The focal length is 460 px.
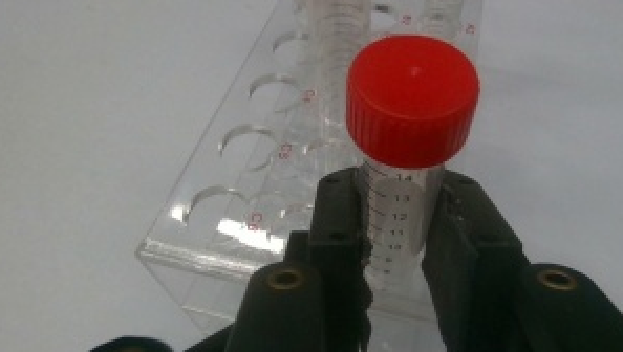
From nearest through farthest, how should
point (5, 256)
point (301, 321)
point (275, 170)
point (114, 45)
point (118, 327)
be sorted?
point (301, 321) → point (275, 170) → point (118, 327) → point (5, 256) → point (114, 45)

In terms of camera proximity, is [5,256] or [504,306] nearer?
[504,306]

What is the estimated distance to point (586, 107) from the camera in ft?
0.76

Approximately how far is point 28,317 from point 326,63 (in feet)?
0.54

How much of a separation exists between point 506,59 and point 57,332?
258 mm

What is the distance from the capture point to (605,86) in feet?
0.78

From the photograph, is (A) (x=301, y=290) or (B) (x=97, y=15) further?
(B) (x=97, y=15)

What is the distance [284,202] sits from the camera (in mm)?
131

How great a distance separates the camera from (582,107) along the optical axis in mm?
231

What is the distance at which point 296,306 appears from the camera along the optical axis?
6.5 centimetres

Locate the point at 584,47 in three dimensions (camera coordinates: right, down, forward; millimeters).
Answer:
(162, -77, 258)

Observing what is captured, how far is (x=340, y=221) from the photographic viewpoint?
3.16 inches

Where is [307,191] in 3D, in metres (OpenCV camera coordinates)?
(-0.001, 0.005, 0.132)

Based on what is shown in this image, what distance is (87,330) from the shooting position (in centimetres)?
18.3

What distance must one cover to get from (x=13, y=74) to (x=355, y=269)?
27.8cm

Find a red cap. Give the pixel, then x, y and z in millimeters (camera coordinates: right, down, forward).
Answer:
(412, 99), at (14, -10, 62)

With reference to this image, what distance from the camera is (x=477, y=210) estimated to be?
0.274 feet

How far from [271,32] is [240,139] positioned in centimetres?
5.0
